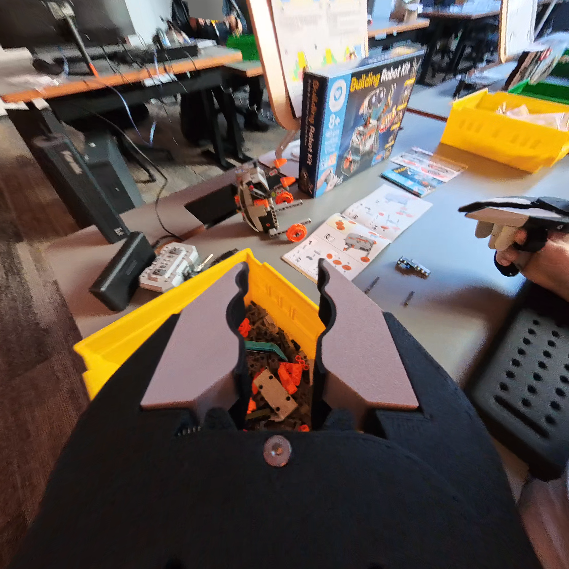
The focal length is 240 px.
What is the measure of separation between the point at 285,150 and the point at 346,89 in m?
0.30

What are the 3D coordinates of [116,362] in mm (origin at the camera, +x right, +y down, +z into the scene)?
(-191, 89, 272)

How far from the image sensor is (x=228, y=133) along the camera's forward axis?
2200 millimetres

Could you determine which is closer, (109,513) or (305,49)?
(109,513)

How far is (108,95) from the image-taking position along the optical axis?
1.18 metres

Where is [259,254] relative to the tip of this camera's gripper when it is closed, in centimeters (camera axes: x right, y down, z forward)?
(-4.7, -4.4, 30.2)

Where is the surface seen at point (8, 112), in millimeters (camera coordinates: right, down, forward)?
(-1300, -812, 1125)

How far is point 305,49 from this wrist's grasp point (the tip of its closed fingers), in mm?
553

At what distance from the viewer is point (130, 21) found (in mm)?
1142

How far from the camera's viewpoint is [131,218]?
1.714 ft

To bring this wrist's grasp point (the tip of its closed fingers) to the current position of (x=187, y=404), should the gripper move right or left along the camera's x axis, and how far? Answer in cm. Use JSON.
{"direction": "left", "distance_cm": 2.5}

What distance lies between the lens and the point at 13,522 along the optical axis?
2.424ft

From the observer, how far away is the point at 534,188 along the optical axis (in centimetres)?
59.2

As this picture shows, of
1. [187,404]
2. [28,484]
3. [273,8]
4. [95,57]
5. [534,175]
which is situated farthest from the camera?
[95,57]

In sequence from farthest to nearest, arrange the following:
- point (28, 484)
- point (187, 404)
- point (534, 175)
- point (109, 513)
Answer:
point (28, 484) > point (534, 175) > point (187, 404) > point (109, 513)

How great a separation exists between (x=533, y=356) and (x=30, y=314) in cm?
182.8

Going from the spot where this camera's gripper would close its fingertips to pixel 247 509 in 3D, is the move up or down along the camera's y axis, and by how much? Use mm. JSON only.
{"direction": "down", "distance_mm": 54}

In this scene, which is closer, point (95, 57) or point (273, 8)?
point (273, 8)

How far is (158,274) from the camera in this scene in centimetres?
37.4

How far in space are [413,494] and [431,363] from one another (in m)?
0.04

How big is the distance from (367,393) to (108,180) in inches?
66.97

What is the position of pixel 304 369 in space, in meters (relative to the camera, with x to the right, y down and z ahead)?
(0.026, 0.111, 0.311)

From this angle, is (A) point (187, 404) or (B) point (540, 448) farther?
(B) point (540, 448)

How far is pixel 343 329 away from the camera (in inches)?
3.37

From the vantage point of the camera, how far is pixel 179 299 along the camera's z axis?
11.19 inches

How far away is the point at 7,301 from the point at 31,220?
2.446 feet

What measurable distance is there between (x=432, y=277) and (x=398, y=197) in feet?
0.81
